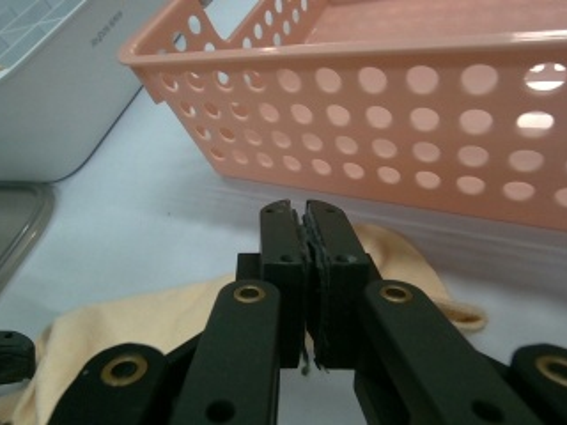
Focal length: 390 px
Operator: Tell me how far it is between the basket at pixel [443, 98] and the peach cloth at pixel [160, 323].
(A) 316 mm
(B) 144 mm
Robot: (B) 144 mm
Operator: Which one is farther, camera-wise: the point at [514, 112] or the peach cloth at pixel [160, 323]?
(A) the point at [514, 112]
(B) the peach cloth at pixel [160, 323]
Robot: (B) the peach cloth at pixel [160, 323]
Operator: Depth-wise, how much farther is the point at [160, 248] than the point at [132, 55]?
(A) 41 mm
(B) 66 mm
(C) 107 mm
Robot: (A) 41 mm
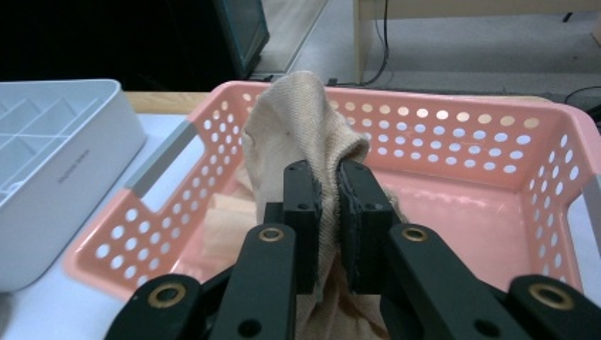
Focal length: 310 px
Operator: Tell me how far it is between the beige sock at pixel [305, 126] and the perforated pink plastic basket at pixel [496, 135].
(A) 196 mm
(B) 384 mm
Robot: (A) 196 mm
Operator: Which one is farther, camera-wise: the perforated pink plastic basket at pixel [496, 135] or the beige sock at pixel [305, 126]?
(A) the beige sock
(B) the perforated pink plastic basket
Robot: (B) the perforated pink plastic basket
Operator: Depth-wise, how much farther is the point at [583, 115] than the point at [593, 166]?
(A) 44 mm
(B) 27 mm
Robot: (B) 27 mm
